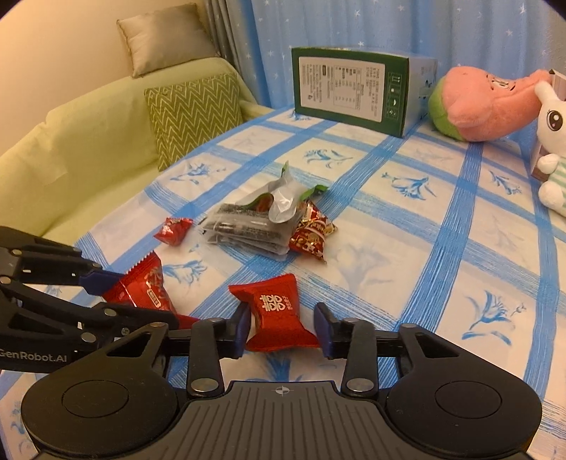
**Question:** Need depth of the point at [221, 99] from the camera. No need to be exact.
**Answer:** It's roughly 39 in from the lens.

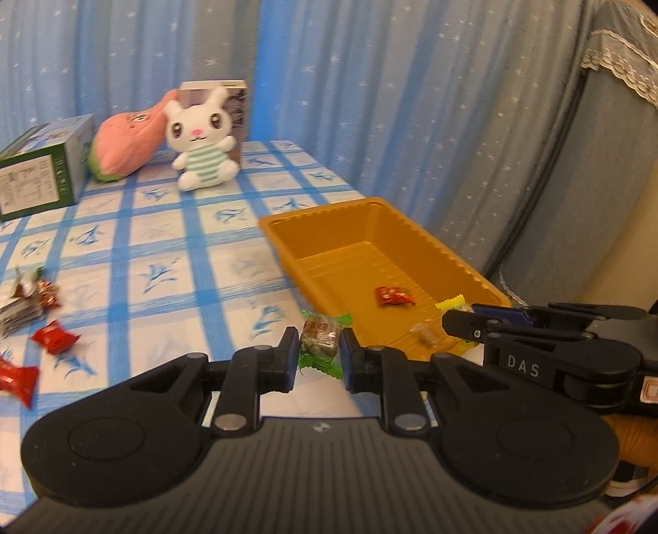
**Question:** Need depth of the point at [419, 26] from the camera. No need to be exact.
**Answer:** It's roughly 25 in from the lens.

